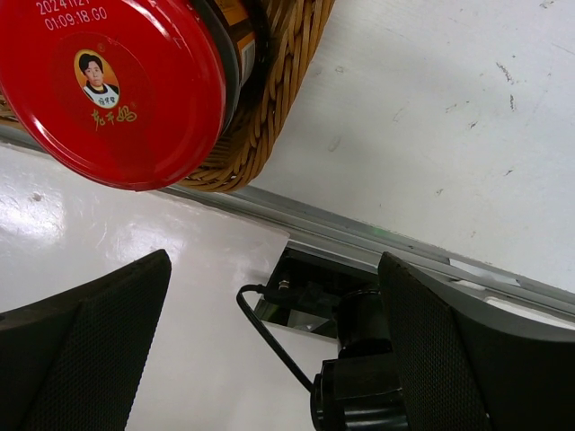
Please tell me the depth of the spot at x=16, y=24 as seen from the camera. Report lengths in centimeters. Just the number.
8.9
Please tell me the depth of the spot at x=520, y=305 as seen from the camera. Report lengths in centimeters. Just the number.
34.2
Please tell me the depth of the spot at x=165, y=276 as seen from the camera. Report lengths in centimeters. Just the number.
14.8
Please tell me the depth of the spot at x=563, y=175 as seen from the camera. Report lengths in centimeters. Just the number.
25.8
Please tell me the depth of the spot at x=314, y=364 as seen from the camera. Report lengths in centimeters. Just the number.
43.5
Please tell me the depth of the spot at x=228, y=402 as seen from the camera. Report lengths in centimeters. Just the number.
51.6
